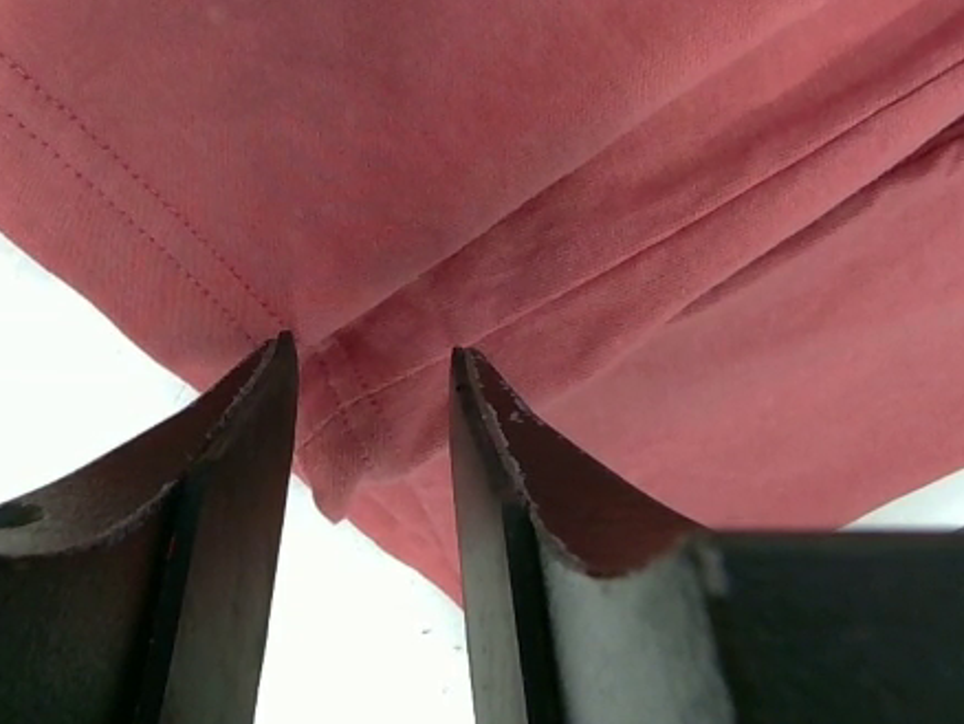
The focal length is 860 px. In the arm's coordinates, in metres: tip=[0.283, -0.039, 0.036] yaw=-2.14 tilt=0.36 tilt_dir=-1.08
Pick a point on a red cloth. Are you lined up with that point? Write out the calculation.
Red cloth: at (661, 67)
Spot straight below the gripper: (359, 305)
Offset right in the picture ≈ 0.052 m
Offset up in the picture ≈ 0.044 m
Picture right, in the arm's axes = (cos(yaw), sin(yaw)) = (cos(-2.14), sin(-2.14)) = (-0.539, -0.842)
Picture up, in the arm's axes = (-sin(yaw), cos(yaw)) = (0.842, -0.539)
Move = offset right × picture right + offset up × picture up = 0.052 × (-0.539, -0.842) + 0.044 × (0.842, -0.539) = (0.009, -0.068) m
New position = tip + move = (0.283, -0.039) + (0.009, -0.068) = (0.292, -0.107) m
Length of the move = √(0.009² + (-0.068)²) = 0.069 m
Lined up (within 0.02 m)? 0.069 ≥ 0.02, so no
